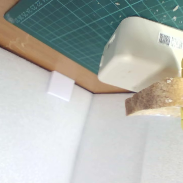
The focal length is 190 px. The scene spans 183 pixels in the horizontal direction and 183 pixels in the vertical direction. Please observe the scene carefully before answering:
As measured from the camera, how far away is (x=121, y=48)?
24.5 centimetres

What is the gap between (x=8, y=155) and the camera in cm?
45.1

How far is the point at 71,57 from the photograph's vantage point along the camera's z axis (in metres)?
0.418

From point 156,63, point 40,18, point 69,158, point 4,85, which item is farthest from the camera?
point 69,158

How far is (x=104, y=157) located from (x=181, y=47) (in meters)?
0.377

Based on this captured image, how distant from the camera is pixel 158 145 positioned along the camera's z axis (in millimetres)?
444

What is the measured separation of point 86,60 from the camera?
41.1cm

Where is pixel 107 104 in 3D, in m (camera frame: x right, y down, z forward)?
(0.050, 0.042, 0.598)

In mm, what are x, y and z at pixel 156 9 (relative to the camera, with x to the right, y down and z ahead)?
(76, -97, 232)

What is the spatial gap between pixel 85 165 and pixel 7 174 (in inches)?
8.78

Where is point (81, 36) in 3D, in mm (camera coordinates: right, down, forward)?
(-17, -95, 325)

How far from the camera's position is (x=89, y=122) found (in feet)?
2.032

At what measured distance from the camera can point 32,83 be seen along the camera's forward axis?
0.501 m

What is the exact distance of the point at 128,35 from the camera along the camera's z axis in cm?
24.6

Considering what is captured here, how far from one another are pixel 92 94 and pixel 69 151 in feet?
0.679

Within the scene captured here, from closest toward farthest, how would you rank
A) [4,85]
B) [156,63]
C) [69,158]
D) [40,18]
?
[156,63] → [40,18] → [4,85] → [69,158]

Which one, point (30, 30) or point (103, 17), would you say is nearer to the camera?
point (103, 17)

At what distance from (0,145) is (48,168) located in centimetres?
15.6

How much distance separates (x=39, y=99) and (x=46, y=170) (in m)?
0.202

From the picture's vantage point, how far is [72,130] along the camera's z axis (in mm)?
591

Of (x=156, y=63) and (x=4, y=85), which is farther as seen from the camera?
(x=4, y=85)

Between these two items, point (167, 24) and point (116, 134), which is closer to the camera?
point (167, 24)

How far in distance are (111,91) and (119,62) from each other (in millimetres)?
342
